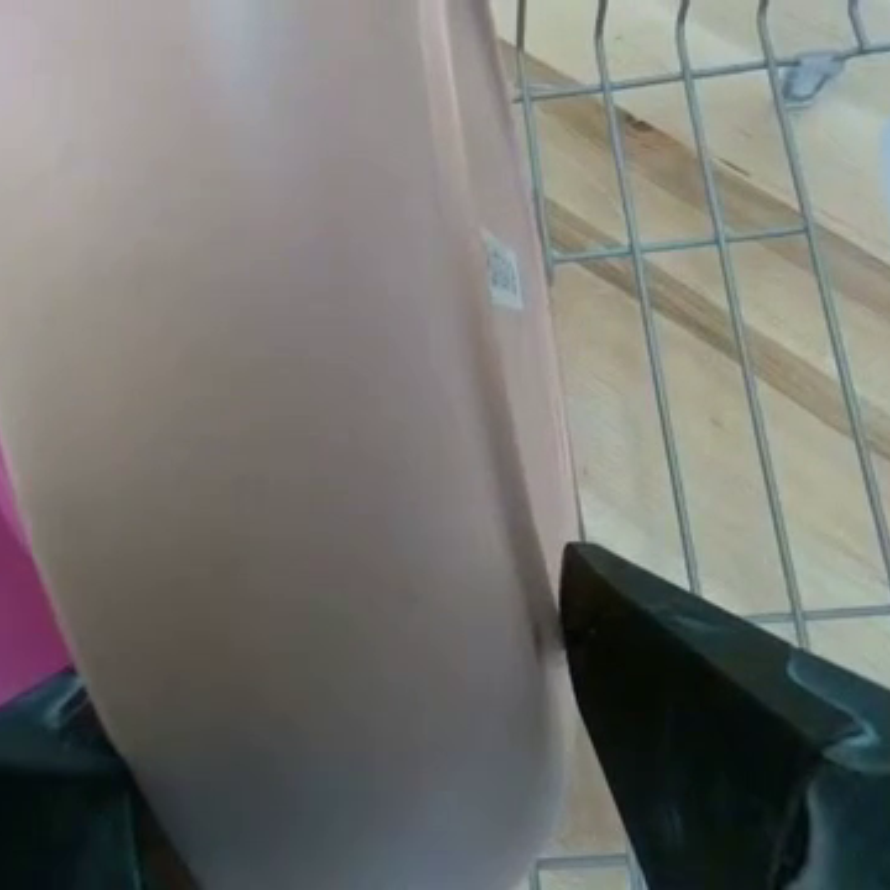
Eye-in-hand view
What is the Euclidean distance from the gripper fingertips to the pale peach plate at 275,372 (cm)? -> 5.4
